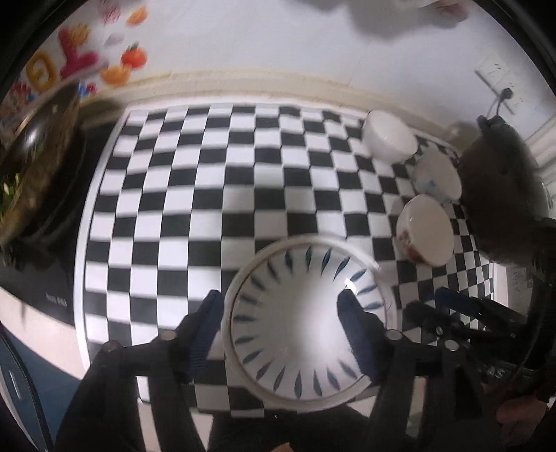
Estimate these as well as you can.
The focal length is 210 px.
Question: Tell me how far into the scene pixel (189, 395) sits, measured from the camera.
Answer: 19.3 cm

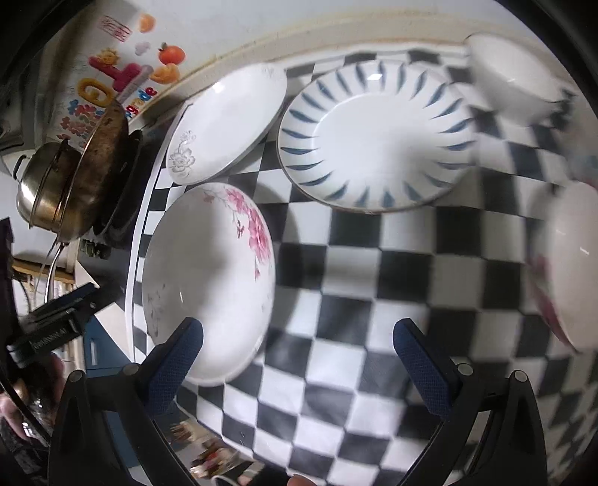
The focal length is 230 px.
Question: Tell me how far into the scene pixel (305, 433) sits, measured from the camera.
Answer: 14.4 cm

